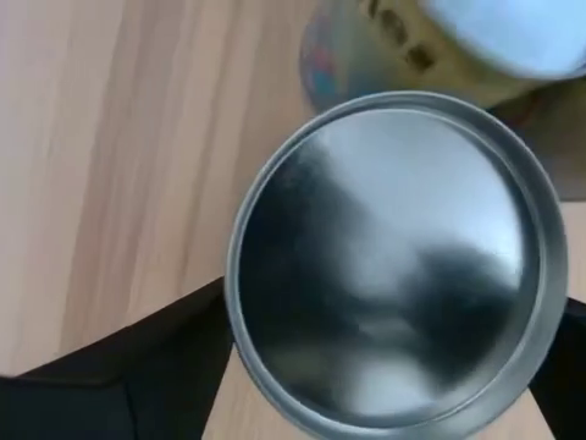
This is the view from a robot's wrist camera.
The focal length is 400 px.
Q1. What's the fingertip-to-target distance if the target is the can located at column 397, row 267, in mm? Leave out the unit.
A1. 29

